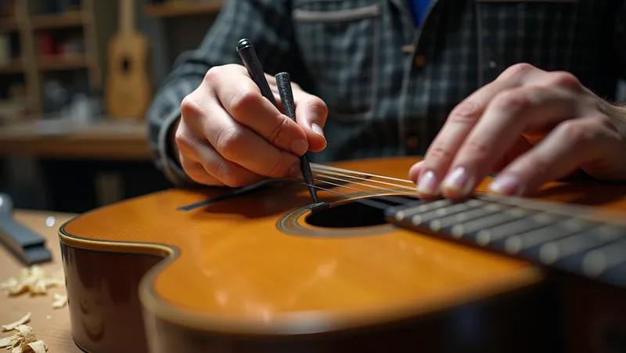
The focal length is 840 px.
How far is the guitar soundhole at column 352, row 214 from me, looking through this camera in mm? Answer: 693 mm.
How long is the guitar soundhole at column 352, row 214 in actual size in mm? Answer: 90 mm.
